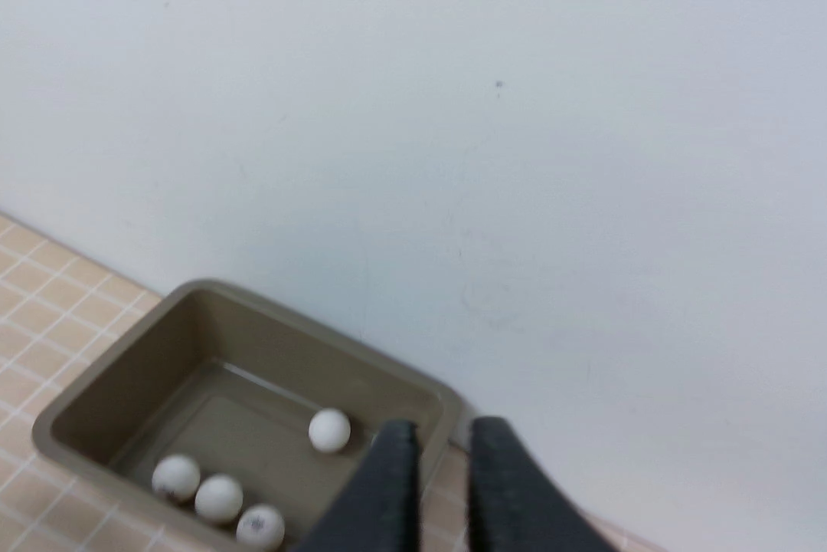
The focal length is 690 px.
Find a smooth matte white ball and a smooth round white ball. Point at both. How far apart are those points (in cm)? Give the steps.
Smooth matte white ball: at (178, 470), depth ≈ 61.2 cm
Smooth round white ball: at (328, 424), depth ≈ 66.9 cm
Offset across the image ≈ 12.6 cm
Depth offset = 66.9 − 61.2 = 5.7 cm
Distance = √(offset across the image² + depth offset²) = √(12.6² + 5.7²) = 13.8 cm
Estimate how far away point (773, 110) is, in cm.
37.6
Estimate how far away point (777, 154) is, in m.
0.389
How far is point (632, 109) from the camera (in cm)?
40.9
